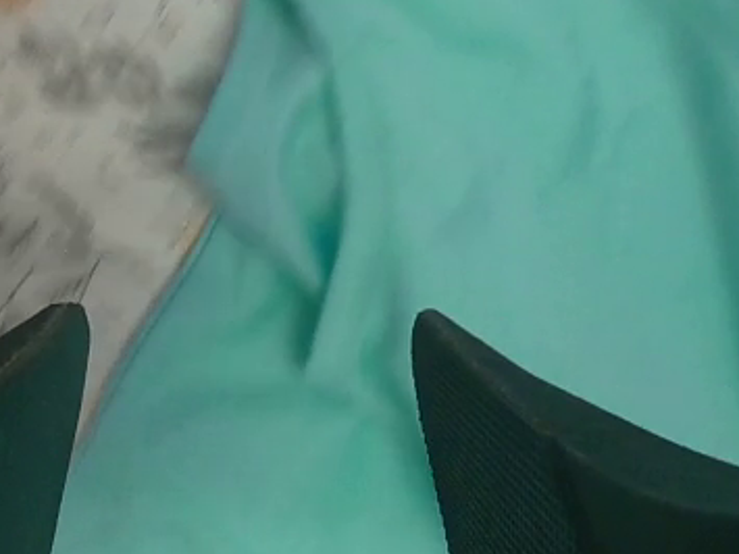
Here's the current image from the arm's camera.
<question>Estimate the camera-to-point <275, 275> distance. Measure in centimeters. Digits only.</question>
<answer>26.4</answer>
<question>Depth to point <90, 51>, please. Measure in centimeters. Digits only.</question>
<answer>24.3</answer>
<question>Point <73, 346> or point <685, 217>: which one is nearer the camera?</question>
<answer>point <73, 346></answer>
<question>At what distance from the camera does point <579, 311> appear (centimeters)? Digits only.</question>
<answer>29.5</answer>
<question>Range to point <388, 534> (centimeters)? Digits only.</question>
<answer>28.0</answer>
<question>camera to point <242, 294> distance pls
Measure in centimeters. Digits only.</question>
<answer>26.1</answer>
